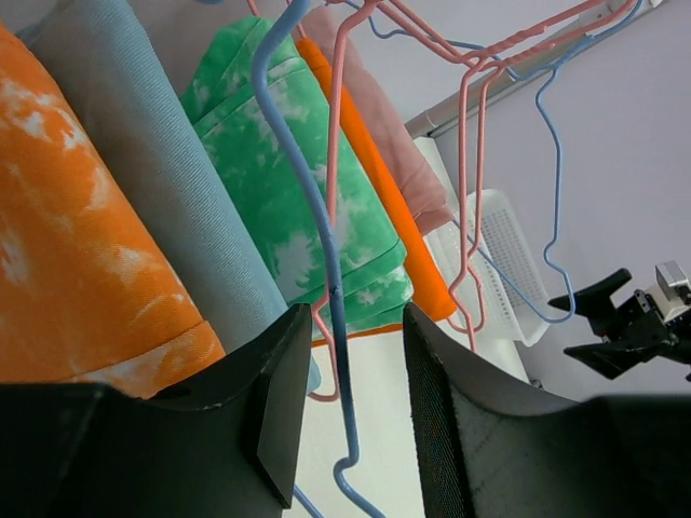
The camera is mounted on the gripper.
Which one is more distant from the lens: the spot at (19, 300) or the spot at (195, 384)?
The spot at (19, 300)
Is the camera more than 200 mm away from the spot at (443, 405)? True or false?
False
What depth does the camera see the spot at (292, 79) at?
288 mm
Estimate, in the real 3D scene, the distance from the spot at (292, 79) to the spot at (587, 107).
912 mm
